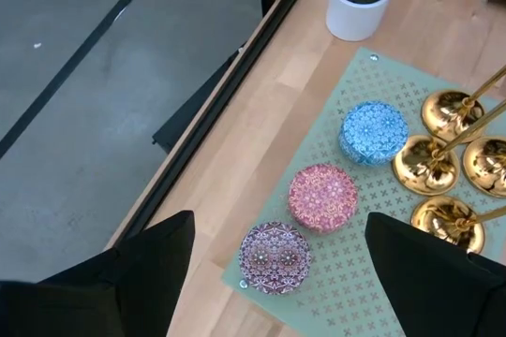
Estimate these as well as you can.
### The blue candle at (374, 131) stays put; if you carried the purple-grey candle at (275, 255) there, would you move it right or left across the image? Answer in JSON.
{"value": "right"}

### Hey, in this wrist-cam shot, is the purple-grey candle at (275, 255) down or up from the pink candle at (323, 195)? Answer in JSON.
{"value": "down"}

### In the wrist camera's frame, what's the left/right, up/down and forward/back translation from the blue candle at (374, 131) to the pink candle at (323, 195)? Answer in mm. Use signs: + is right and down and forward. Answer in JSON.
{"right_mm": -54, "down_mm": 61, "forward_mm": -16}

